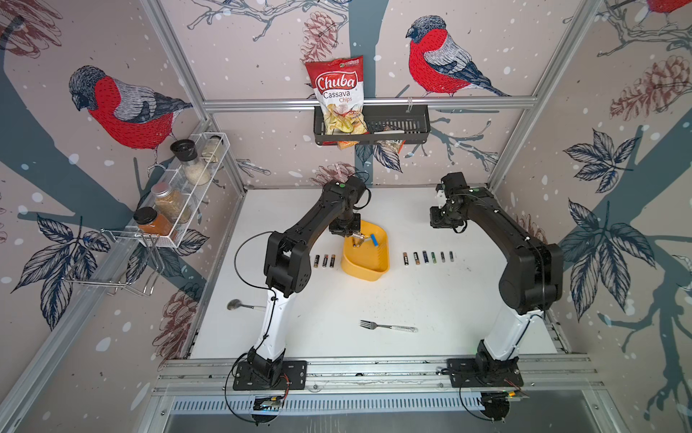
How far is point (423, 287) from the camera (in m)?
0.92
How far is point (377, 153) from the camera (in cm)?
117.6
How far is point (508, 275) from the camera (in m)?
0.52
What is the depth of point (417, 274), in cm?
96.8
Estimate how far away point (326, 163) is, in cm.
120.2
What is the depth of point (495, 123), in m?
1.07
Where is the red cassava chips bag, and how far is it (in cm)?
(342, 102), 86.0 cm
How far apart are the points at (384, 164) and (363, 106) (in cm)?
37.2
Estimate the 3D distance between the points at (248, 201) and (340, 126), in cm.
60.4
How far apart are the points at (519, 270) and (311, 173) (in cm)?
94.3
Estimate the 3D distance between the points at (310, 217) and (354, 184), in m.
0.21
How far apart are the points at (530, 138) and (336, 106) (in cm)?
77.3
